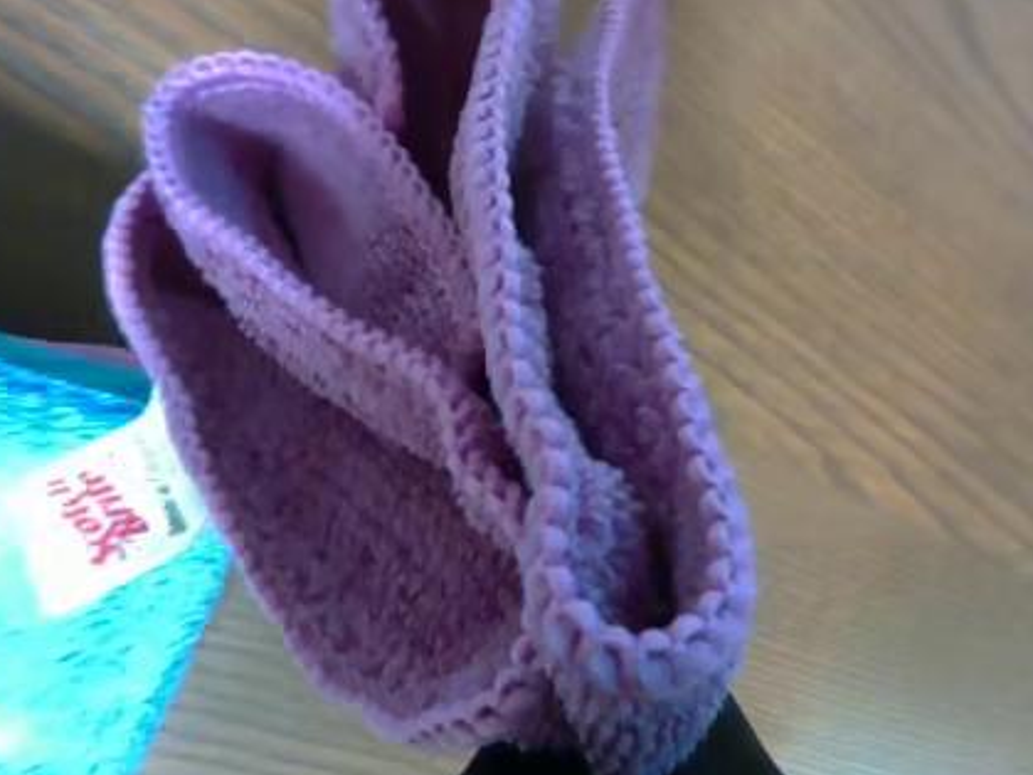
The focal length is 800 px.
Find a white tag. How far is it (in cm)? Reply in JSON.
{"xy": [109, 504], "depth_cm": 16.7}
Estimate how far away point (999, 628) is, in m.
0.447
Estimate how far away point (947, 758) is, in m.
0.438
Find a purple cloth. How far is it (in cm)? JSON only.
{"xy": [585, 605], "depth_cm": 6.7}
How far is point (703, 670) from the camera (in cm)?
6.7
